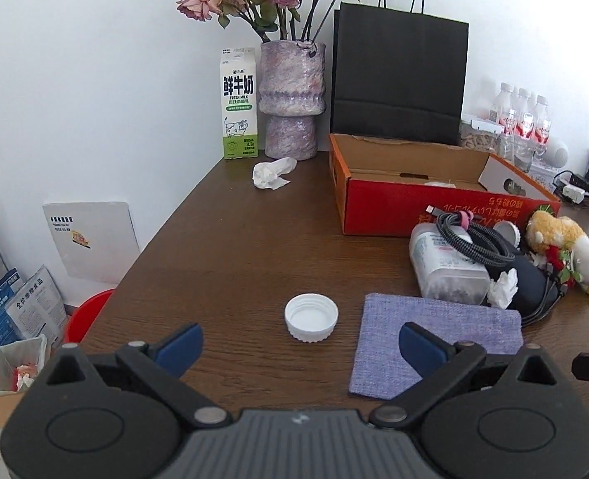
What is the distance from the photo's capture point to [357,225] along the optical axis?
0.351m

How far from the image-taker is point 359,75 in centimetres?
50.9

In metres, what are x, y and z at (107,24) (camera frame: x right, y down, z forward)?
(-0.493, -0.568, 0.546)

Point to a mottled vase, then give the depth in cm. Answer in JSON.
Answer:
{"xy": [291, 100], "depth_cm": 53.0}

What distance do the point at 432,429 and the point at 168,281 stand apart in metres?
0.285

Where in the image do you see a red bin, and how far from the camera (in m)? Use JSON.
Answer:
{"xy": [85, 315], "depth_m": 0.839}

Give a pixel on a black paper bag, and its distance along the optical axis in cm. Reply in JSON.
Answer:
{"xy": [399, 71], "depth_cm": 49.4}

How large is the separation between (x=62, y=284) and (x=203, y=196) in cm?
108.7

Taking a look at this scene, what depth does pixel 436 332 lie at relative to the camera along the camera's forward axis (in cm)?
21.9

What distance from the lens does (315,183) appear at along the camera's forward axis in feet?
1.659

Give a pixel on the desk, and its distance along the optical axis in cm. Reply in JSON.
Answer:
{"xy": [230, 241], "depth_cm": 35.3}

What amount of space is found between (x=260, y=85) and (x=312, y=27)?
0.601 feet

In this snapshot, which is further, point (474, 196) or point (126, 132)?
point (126, 132)

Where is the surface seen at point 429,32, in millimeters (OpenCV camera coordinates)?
(250, -392, 444)

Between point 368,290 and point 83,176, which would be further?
point 83,176

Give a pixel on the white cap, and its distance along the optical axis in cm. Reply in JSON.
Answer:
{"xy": [311, 317], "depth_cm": 23.0}

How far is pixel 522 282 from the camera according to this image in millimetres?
239

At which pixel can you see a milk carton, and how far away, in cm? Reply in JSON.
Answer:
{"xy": [239, 103], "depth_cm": 56.7}

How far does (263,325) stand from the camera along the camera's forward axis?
0.244 meters

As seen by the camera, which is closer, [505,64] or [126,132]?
[505,64]

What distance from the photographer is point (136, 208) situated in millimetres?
829

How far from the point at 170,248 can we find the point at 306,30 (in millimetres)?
435

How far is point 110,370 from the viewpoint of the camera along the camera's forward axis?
0.078m
